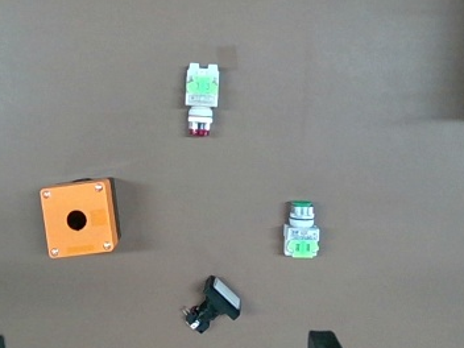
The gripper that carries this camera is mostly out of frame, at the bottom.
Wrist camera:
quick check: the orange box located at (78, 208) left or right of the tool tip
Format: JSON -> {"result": "left"}
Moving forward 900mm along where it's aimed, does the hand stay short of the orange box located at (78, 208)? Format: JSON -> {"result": false}
